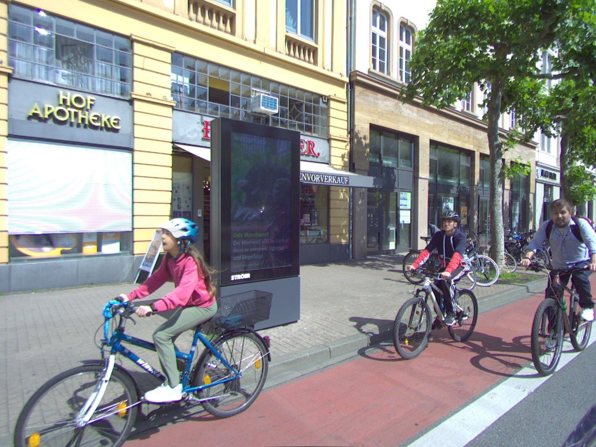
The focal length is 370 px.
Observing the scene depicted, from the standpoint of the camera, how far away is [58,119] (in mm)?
7470

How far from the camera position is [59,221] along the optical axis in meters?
7.34

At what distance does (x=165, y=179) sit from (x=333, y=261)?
567 cm

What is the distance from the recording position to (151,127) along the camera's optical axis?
826cm

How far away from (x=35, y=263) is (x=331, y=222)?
7.65 meters

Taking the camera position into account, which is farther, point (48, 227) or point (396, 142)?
point (396, 142)

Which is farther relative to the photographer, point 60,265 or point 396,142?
point 396,142

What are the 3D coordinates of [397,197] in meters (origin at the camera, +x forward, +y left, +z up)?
(14.03, -3.84, 0.94)

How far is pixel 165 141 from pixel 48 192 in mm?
2472

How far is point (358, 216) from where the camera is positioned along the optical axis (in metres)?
12.4

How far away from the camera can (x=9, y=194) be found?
6850mm

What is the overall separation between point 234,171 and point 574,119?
12.9 meters

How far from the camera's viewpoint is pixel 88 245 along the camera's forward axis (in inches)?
311

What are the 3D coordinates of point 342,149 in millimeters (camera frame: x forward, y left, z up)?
(11997, -1474, 2336)

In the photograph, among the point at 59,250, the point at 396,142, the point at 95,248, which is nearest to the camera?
the point at 59,250

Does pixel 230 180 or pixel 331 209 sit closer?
pixel 230 180

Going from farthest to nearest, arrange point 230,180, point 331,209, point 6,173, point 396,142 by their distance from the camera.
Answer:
point 396,142
point 331,209
point 6,173
point 230,180

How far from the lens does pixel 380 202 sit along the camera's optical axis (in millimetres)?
13412

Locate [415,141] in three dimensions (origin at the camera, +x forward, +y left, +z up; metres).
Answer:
(14.67, -4.76, 3.17)

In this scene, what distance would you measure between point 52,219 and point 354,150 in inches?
336

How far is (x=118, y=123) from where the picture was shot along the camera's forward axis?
7.89 meters

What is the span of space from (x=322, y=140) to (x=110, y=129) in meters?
6.02

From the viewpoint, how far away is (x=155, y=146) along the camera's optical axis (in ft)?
27.4
